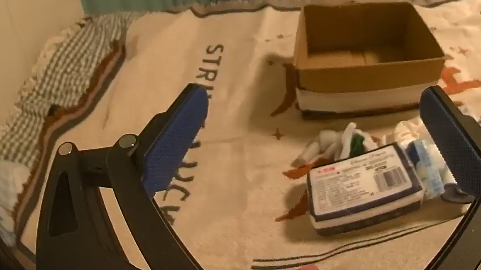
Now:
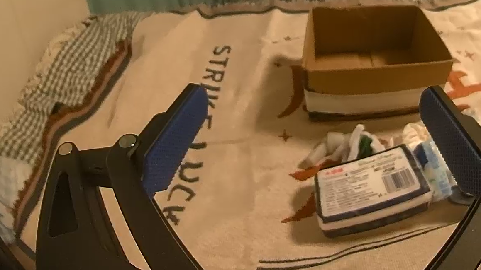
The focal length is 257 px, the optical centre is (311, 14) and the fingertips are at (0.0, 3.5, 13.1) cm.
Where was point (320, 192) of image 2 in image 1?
[312, 191]
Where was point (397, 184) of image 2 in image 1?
[389, 182]
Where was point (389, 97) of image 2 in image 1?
[381, 94]
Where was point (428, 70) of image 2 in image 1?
[421, 67]
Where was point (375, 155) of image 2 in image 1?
[367, 154]
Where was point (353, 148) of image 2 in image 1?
[345, 146]
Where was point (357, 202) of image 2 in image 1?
[349, 200]
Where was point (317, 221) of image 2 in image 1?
[309, 220]
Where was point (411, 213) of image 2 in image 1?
[404, 212]
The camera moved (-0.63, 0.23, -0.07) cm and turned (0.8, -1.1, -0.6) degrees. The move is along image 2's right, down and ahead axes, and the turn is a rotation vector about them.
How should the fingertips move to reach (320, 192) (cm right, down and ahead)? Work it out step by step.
Match in image 1: (312, 191)
Lens distortion: too large to triangulate
Depth ≈ 21.9 cm
Right of the camera ≈ 0.9 cm
Down from the camera ≈ 18.6 cm
Offset = (right, down, depth) − fingertips = (0.9, 18.6, 21.9) − (0.0, 3.5, 13.1) = (0.9, 15.1, 8.8) cm
Between the fingers? no
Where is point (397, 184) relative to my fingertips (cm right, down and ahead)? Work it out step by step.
Match in image 1: (389, 182)
Lens distortion: too large to triangulate
Depth ≈ 20.5 cm
Right of the camera ≈ 8.6 cm
Down from the camera ≈ 17.0 cm
Offset = (right, down, depth) − fingertips = (8.6, 17.0, 20.5) − (0.0, 3.5, 13.1) = (8.6, 13.5, 7.4) cm
Between the fingers? no
